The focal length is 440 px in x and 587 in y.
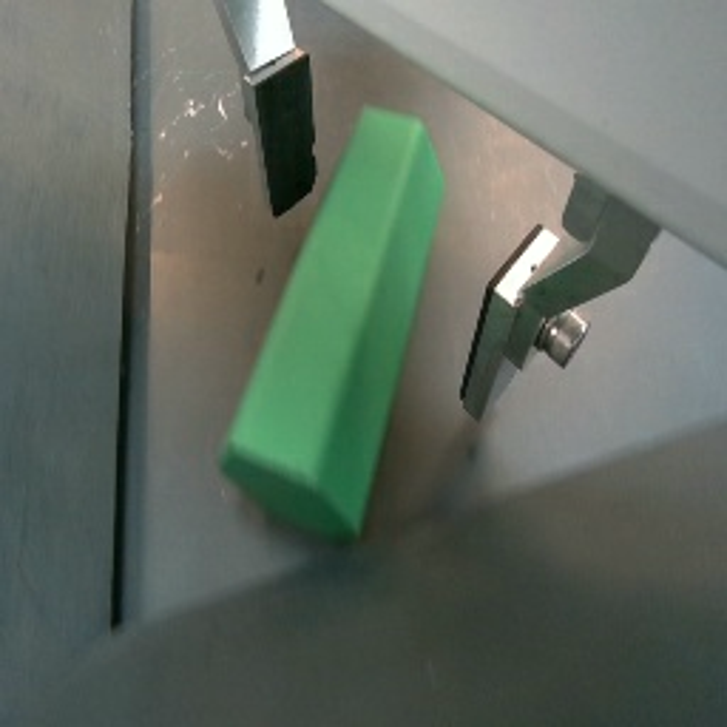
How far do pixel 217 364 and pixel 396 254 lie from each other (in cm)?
7.0

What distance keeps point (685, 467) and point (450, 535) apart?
0.063 metres

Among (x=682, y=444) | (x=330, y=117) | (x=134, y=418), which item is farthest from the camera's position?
(x=330, y=117)

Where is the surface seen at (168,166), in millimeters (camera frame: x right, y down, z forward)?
(-85, -67, 200)

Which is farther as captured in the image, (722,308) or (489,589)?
(722,308)

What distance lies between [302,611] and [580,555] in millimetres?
62

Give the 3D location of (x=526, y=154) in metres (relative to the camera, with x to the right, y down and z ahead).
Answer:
(0.075, -0.069, 0.194)

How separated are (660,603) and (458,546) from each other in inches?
1.69

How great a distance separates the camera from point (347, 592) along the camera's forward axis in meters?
0.105

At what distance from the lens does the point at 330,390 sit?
109mm

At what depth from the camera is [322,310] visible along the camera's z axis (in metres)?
0.119

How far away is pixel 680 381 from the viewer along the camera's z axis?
0.476 ft

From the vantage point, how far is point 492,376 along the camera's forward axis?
0.126 meters

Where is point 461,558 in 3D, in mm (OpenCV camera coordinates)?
(25, 35, 105)

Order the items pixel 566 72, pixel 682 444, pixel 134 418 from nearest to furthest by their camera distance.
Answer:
pixel 566 72 < pixel 682 444 < pixel 134 418

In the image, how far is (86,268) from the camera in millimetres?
152

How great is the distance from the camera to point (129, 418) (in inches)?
5.84

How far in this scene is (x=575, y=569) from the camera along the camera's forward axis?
9.1 centimetres

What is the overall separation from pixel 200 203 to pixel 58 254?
0.194 feet

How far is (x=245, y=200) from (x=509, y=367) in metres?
0.123

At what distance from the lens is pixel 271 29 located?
0.149 m

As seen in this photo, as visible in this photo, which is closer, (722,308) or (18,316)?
(18,316)

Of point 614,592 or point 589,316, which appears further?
point 589,316
